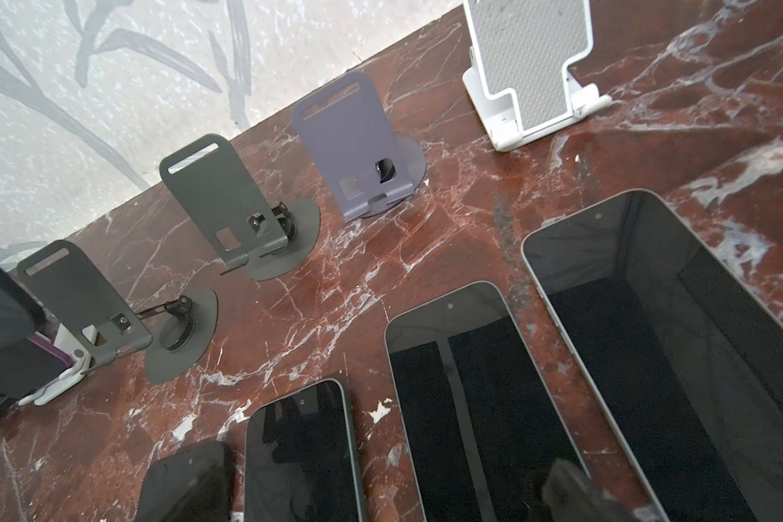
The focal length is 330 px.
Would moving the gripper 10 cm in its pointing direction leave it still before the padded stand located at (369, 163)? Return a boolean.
True
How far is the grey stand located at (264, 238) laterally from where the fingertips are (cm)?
8.7 cm to the left
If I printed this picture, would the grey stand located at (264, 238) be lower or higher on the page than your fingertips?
Higher
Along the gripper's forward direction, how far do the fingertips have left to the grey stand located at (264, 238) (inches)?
7.0 in
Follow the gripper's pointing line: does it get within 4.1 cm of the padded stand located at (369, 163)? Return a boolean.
False
